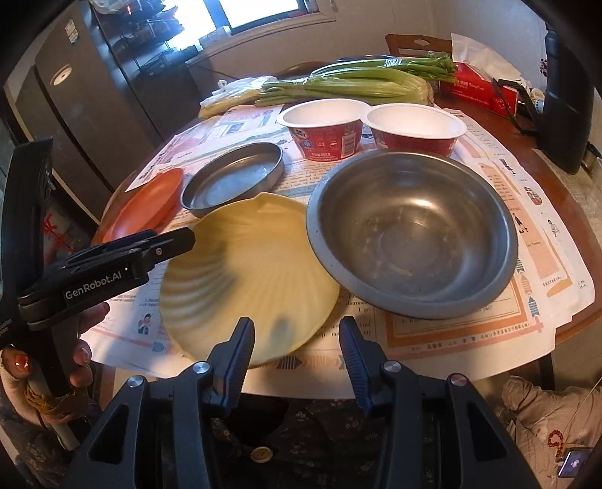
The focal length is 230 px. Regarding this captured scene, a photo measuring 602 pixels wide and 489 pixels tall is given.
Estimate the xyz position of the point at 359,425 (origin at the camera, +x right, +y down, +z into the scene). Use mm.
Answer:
(66, 176, 199)

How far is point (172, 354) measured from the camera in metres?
0.160

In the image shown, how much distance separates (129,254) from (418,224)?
0.663 feet

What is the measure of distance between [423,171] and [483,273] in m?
0.097

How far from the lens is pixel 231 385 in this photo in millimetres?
73

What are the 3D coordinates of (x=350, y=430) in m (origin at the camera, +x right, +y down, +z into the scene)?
(0.056, 0.181, 0.197)

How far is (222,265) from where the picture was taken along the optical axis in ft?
0.623

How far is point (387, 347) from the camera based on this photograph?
128mm

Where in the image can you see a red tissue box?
(478, 87)

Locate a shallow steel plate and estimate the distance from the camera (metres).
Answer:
(233, 180), 0.274 metres

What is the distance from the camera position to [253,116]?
43.3 cm

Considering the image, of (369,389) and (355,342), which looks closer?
(369,389)

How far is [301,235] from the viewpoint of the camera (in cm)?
18.1

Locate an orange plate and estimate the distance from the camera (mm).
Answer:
[147,203], 311 mm

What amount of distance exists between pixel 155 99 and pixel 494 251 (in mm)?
1274

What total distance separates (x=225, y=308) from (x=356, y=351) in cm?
11.1

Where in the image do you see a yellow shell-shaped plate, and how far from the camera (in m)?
(245,271), 0.183 m

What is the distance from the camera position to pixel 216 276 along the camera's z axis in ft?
0.606

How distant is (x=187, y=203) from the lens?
256 mm

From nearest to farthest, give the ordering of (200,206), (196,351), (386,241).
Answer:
(196,351), (386,241), (200,206)

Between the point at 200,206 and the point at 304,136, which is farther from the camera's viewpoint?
the point at 200,206

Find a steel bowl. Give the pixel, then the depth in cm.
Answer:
[414,233], 16.6 cm
